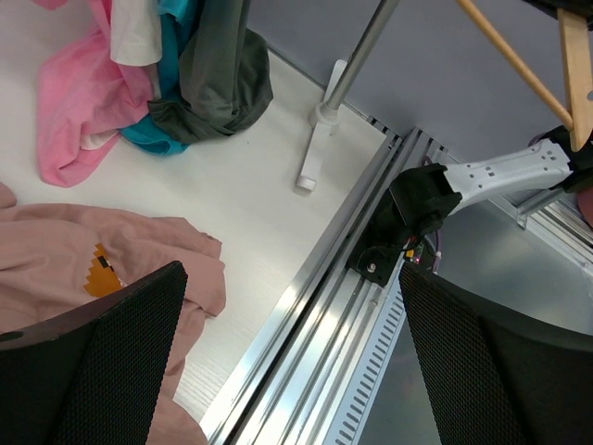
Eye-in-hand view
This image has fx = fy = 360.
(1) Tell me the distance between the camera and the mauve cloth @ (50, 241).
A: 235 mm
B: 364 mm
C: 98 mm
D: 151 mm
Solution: B
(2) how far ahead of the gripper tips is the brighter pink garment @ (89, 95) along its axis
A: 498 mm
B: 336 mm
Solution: B
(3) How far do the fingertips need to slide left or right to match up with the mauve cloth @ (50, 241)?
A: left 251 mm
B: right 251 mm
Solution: A
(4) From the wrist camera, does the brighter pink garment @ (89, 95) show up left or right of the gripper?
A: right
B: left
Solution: B
